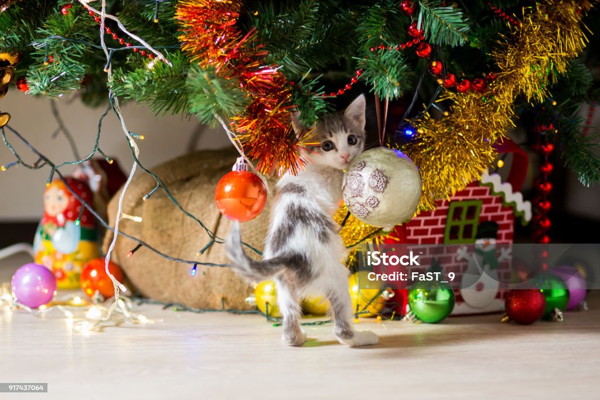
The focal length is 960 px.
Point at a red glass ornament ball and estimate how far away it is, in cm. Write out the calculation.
Location: (241, 195)
Opposite edges: (216, 188), (265, 203)
Apparent size = √((265 − 216)² + (203 − 188)²) = 51 px
Real size ≈ 7.0 cm
Depth = focal length × real size / apparent size = 960 × 7.0 / 51 = 131.8 cm
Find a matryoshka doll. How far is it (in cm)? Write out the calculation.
Location: (66, 232)
Opposite edges: (65, 288), (67, 177)
Apparent size = √((67 − 65)² + (288 − 177)²) = 111 px
Real size ≈ 20.0 cm
Depth = focal length × real size / apparent size = 960 × 20.0 / 111 = 173.0 cm
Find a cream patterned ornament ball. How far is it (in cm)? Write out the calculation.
Location: (382, 187)
Opposite edges: (347, 169), (416, 205)
Apparent size = √((416 − 347)² + (205 − 169)²) = 78 px
Real size ≈ 10.5 cm
Depth = focal length × real size / apparent size = 960 × 10.5 / 78 = 129.2 cm
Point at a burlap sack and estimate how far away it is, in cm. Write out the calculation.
Location: (182, 233)
Opposite edges: (171, 160), (194, 307)
Apparent size = √((194 − 171)² + (307 − 160)²) = 149 px
Real size ≈ 25.3 cm
Depth = focal length × real size / apparent size = 960 × 25.3 / 149 = 163.0 cm
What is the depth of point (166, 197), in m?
1.65
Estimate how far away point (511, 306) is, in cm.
148.6
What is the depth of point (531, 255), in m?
1.62
